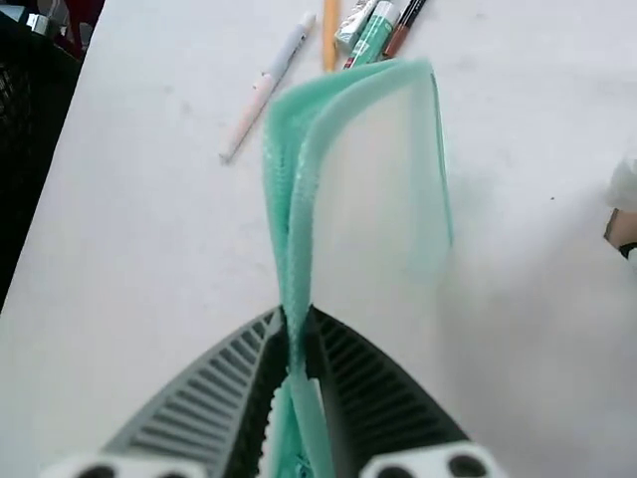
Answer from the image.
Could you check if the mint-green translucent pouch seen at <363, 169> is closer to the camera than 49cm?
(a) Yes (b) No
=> a
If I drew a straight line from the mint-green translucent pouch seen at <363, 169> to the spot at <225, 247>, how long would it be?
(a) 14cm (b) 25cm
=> a
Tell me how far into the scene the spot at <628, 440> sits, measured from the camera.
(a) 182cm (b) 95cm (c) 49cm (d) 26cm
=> d
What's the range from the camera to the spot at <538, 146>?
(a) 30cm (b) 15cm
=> a
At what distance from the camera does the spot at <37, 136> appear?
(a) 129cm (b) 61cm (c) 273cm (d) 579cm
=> b
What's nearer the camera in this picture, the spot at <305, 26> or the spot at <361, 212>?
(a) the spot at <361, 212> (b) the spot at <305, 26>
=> a
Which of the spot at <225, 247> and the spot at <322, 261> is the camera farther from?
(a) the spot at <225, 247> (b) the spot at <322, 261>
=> a
